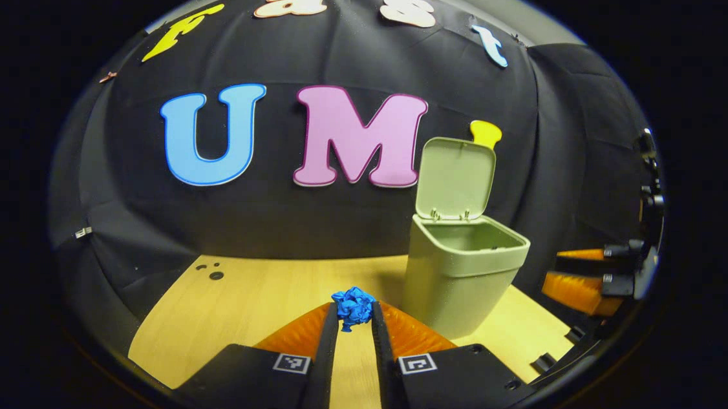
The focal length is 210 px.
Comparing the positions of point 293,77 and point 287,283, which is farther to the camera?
point 287,283

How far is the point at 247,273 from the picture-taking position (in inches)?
22.32

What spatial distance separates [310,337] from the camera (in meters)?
0.080

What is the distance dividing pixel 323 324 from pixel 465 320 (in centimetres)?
38.1

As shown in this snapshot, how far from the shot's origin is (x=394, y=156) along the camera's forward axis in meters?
0.562

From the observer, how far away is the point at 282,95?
425mm

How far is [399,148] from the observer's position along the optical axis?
1.828ft

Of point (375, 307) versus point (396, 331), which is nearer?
point (396, 331)

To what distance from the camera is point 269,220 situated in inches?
22.53

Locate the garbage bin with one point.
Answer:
(457,277)

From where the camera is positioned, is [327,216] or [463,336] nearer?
[463,336]

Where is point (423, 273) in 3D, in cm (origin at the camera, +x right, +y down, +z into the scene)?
(11.1, 14.2, 34.8)

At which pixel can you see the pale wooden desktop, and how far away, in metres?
[247, 303], 0.433 metres

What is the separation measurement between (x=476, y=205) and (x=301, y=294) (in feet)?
1.747

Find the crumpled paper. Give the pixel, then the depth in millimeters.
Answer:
(353, 307), 122 millimeters

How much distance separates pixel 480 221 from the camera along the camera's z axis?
442 mm

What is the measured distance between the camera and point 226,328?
0.324 m

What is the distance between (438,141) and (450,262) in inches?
11.00

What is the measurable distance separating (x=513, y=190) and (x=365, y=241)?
708mm

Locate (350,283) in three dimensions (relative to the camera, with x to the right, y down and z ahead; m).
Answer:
(-0.038, 0.270, 0.583)
